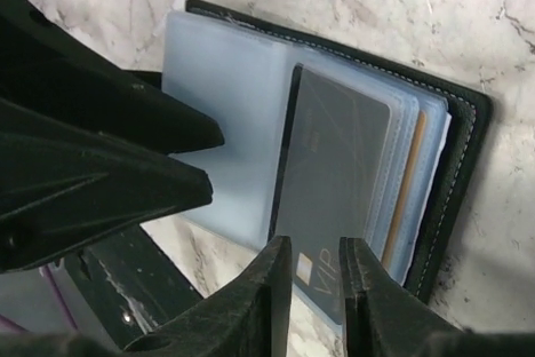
the grey credit card lateral position vs fingertips (cm; count left as positive) ... -0.4
L/R offset from the fingertips to the card holder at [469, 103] (cm; positive means left) ... -4.6
fingertip approach distance the card holder (cm) ... 3.1
the grey credit card ahead of fingertips along the gripper's pointing direction (cm) ... 3.9
